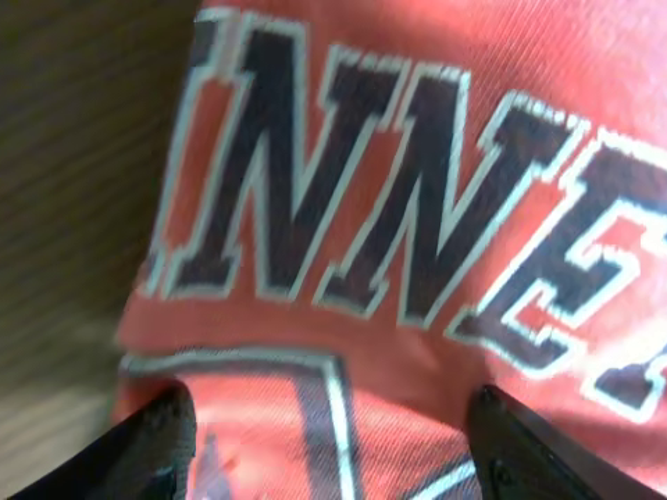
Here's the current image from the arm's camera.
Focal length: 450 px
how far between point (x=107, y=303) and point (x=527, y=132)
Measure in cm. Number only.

9.2

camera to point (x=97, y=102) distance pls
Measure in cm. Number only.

8.4

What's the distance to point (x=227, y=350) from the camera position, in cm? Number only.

9.5

